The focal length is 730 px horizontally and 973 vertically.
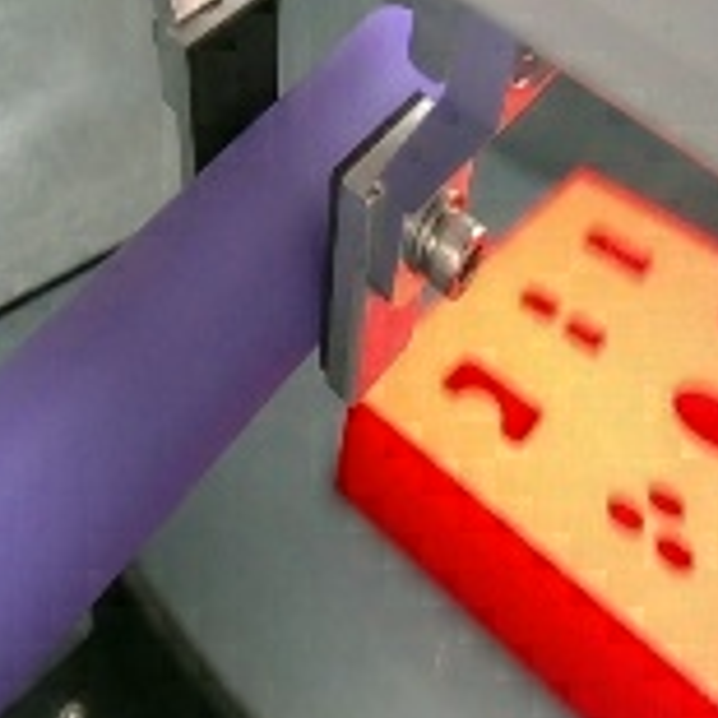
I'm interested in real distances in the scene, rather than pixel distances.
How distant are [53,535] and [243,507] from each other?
0.747 ft

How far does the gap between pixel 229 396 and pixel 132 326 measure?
0.81 inches

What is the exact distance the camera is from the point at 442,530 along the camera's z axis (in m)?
0.315

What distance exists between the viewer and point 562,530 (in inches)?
11.47

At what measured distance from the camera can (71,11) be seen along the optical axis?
1.431ft

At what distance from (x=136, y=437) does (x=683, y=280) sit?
367mm

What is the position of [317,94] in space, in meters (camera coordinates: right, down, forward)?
(-0.009, -0.041, 0.153)

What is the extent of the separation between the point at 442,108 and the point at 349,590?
21.8 cm

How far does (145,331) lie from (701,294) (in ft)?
1.186

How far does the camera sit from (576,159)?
1.812 ft

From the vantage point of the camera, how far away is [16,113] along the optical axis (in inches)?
15.84

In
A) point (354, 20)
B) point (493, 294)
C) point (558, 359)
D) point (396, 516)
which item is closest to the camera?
point (396, 516)

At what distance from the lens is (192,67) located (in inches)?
5.66

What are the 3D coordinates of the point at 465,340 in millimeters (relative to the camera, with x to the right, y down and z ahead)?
(49, -6, 353)

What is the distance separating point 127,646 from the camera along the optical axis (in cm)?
24.7

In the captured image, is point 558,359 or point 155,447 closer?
point 155,447

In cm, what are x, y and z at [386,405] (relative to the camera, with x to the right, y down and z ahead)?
(1.1, 1.5, 31.8)

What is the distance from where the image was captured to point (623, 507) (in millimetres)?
309

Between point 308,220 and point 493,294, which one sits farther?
point 493,294

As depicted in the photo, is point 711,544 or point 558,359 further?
point 558,359

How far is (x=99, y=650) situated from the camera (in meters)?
0.267

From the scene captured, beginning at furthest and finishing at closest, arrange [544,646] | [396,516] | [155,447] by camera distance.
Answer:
[396,516] > [544,646] > [155,447]

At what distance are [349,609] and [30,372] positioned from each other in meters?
0.218
